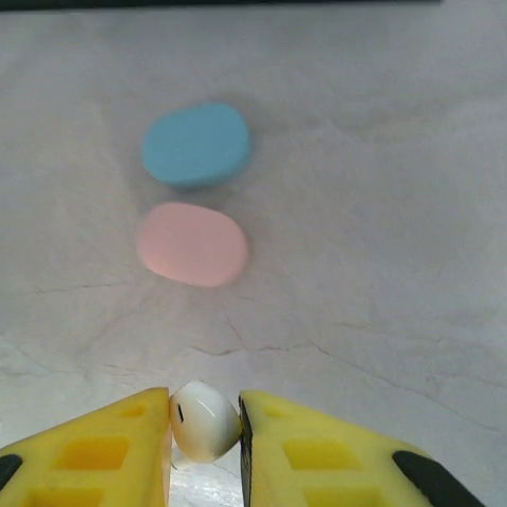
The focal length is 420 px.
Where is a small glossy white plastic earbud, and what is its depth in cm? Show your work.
Pixel: (204, 418)
Edges: (180, 387), (224, 453)
Size in the image = sqrt((224 - 180)^2 + (453 - 387)^2) = 79 px
Actual size: about 1.5 cm
Distance from the camera = focal length * actual size / size in the image = 420 * 1.5 / 79 = 8.0 cm
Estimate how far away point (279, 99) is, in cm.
23.6
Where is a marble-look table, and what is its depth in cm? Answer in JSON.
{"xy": [393, 264], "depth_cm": 21.1}
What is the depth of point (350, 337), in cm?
21.3
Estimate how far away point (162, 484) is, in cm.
7.6
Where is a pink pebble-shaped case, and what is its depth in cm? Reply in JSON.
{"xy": [192, 244], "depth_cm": 21.6}
